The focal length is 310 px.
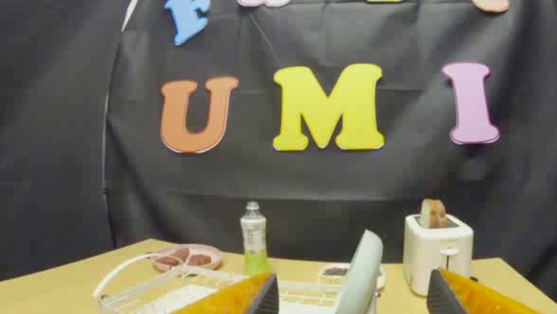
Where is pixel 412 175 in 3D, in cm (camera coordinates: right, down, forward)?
(36.9, 6.0, 79.4)

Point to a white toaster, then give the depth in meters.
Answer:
(437, 249), 0.507 meters

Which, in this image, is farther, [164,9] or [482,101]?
[164,9]

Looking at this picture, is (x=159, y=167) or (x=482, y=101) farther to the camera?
(x=159, y=167)

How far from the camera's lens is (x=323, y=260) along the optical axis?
0.85 m

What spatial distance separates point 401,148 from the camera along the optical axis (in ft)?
2.65

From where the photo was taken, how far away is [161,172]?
3.303 ft

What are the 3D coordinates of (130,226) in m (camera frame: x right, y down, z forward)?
(-0.577, 0.289, 1.031)

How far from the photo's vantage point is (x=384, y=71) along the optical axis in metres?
0.83

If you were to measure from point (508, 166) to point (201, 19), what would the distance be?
1.20 m

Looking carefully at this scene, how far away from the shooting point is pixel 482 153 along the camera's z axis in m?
0.74

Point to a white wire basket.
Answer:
(144, 287)

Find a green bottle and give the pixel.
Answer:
[254, 240]

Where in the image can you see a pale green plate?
[351,300]

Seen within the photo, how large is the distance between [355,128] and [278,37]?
42.6 cm

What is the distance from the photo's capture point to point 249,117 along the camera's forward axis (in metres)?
0.94

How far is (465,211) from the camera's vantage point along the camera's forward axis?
74.8 centimetres

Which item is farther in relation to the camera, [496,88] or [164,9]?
[164,9]

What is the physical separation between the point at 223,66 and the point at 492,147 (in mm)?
898

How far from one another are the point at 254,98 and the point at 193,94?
0.746ft

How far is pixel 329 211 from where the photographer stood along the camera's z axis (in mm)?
855
